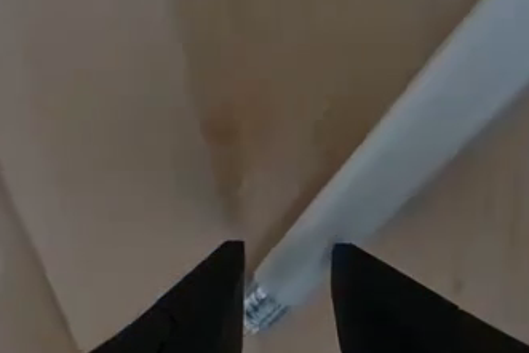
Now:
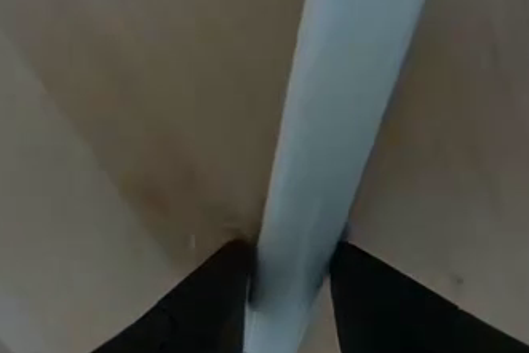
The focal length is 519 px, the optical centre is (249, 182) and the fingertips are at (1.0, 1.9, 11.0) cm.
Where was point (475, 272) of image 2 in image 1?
[468, 276]
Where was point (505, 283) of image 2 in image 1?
[489, 292]
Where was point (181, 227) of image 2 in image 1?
[242, 170]
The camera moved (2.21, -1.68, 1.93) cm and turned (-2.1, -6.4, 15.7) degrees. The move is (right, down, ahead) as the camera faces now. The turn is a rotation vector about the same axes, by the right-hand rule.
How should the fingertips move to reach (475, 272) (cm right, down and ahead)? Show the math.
Same point in image 1: (468, 276)
Lens distortion: small
Without the rotation = (468, 276) rotated by (2.1, 6.4, -15.7) degrees = (554, 187)
Shift in y = 187 - 272 = -85 px
Pixels from centre = 187 - 182 = 5 px
Depth = (focal length · move down - pixels from centre · move ahead) / shift = (519 · (-1.68) - 5 · 1.93) / (-85) = (-871.92 - 9.65) / (-85) = -881.57 / (-85) = 10.4 cm
Right of the camera = (x - centre x) · depth / focal length = (475 - 249) · 10.4 / 519 = 4.5 cm
Down from the camera = (y - centre y) · depth / focal length = (272 - 182) · 10.4 / 519 = 1.8 cm
Offset = (right, down, depth) - fingertips = (4.5, 1.8, 10.4) - (1.0, 1.9, 11.0) = (3.5, -0.1, -0.6) cm
Is that point where the fingertips would close? maybe
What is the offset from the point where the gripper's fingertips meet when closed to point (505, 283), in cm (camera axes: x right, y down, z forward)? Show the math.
Same point in image 1: (489, 292)
Lens distortion: small
Without the rotation = (489, 292) rotated by (2.1, 6.4, -15.7) degrees = (582, 198)
Shift in y = 198 - 283 = -85 px
Pixels from centre = 198 - 182 = 16 px
Depth = (focal length · move down - pixels from centre · move ahead) / shift = (519 · (-1.68) - 16 · 1.93) / (-85) = (-871.92 - 30.88) / (-85) = -902.8 / (-85) = 10.6 cm
Right of the camera = (x - centre x) · depth / focal length = (505 - 249) · 10.6 / 519 = 5.2 cm
Down from the camera = (y - centre y) · depth / focal length = (283 - 182) · 10.6 / 519 = 2.1 cm
Offset = (right, down, depth) - fingertips = (5.2, 2.1, 10.6) - (1.0, 1.9, 11.0) = (4.2, 0.2, -0.4) cm
Is that point where the fingertips would close? maybe
